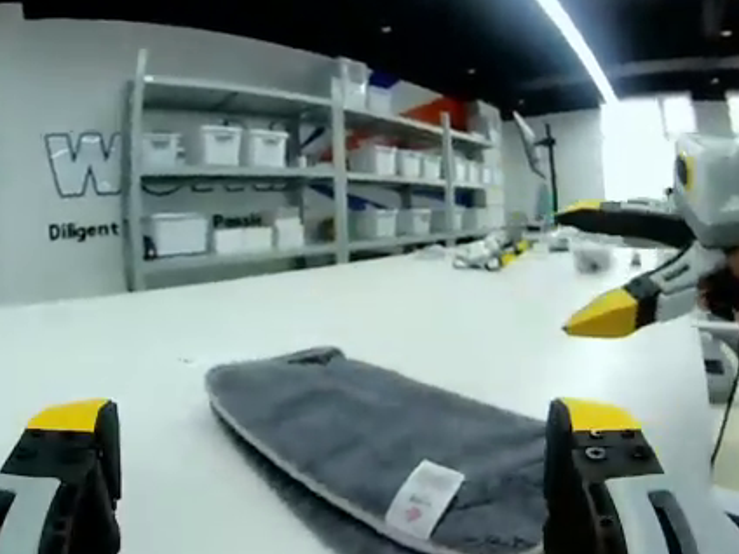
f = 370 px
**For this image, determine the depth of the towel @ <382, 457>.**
That's 0.24 m.

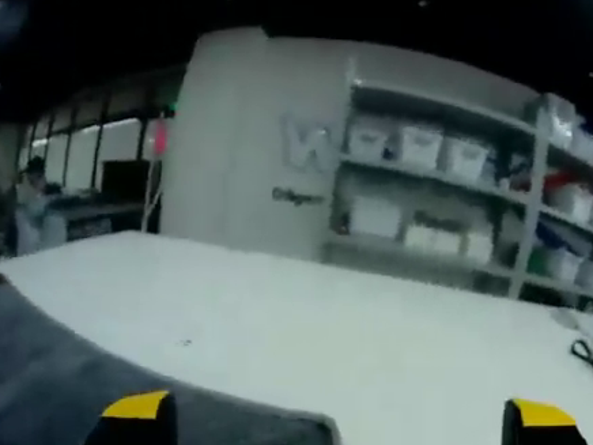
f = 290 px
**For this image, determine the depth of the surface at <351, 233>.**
That's 2.13 m.

